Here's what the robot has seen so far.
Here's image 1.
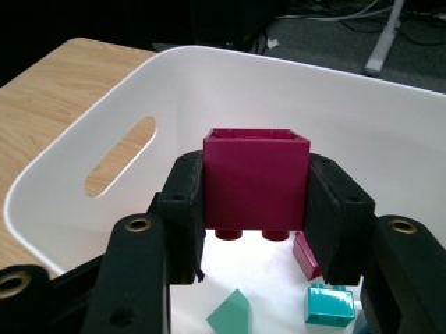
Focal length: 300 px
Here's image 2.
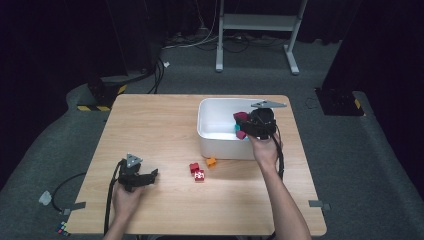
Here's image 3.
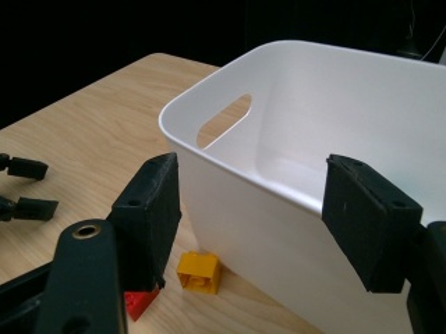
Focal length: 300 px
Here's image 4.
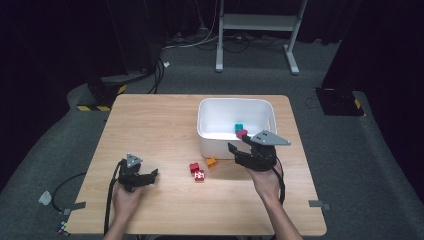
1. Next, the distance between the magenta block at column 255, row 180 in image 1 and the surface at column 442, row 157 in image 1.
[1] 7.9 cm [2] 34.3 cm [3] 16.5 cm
3
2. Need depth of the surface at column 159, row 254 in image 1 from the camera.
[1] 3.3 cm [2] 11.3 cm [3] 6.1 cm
3
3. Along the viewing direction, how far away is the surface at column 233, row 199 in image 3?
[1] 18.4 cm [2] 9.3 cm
1
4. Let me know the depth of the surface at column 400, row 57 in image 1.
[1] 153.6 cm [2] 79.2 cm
1
